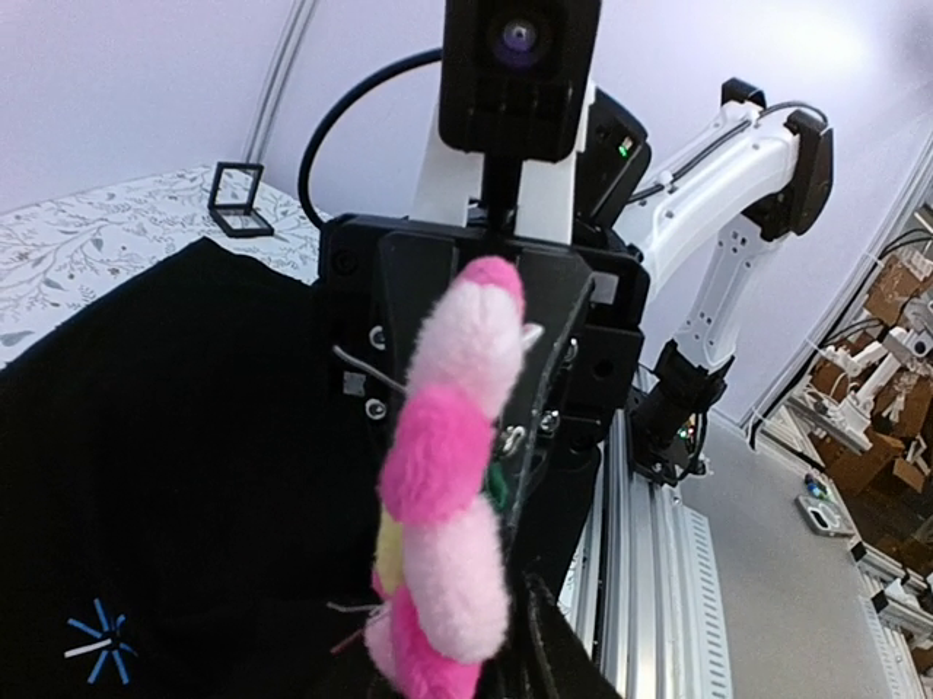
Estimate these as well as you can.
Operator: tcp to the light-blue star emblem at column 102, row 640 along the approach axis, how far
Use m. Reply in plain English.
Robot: Ignoring sideways offset, the light-blue star emblem at column 102, row 640 is ahead of the fingertips along the tool axis by 0.034 metres.
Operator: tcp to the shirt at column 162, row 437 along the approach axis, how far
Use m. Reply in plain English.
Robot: Ignoring sideways offset, the shirt at column 162, row 437 is ahead of the fingertips along the tool axis by 0.182 metres.
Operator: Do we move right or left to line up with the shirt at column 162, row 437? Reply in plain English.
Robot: To grasp the shirt at column 162, row 437, the jaws have to slide left.
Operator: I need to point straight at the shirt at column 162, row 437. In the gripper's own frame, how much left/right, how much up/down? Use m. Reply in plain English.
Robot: In the end effector's frame, pointing the fingers straight at the shirt at column 162, row 437 calls for a shift of 0.210 metres left and 0.100 metres down.
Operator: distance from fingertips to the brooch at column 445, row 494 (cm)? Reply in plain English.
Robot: The brooch at column 445, row 494 is located 6.0 centimetres from the end effector's fingertips.
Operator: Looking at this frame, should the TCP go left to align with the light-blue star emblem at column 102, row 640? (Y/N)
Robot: Y
